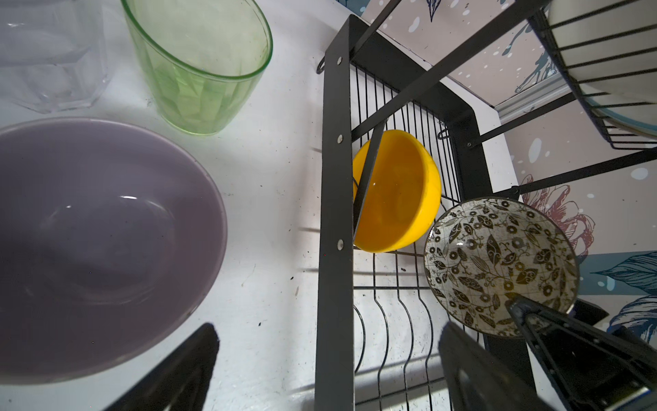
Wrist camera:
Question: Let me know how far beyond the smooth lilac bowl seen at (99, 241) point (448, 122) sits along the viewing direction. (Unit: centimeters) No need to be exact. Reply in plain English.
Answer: Seen from the camera, point (448, 122) lies further off than the smooth lilac bowl seen at (99, 241) by about 29 cm.

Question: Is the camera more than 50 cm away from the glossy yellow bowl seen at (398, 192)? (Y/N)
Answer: N

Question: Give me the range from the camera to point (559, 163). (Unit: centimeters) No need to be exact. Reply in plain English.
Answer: The camera sees point (559, 163) at a depth of 61 cm.

